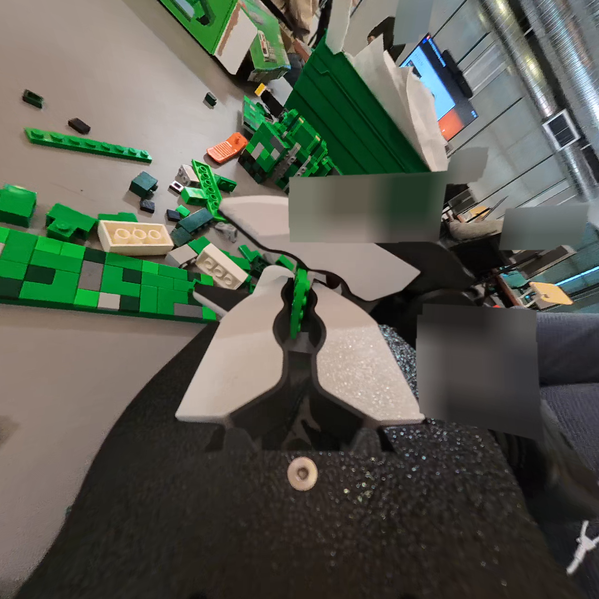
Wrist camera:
Give me the difference in range between the spot at pixel (428, 145) and the spot at pixel (489, 501), the first being farther.
=> Roughly 350 millimeters.
nearer the camera? the spot at pixel (215, 379) or the spot at pixel (538, 192)
=> The spot at pixel (215, 379).
the depth at the spot at pixel (545, 259)?
=> Roughly 1916 millimeters.
Report the depth value at the spot at pixel (43, 70).
=> Roughly 163 millimeters.
From the spot at pixel (43, 70), how far is the spot at pixel (215, 379)?
=> Roughly 241 millimeters.
I want to know how far the spot at pixel (191, 300) is from the camera.
=> Roughly 146 millimeters.
